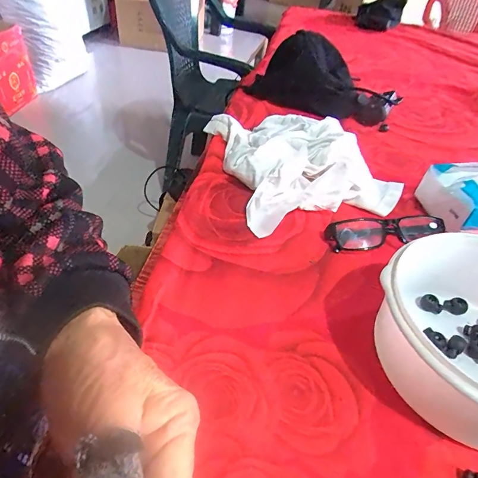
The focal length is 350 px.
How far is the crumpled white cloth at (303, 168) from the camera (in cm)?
50.0
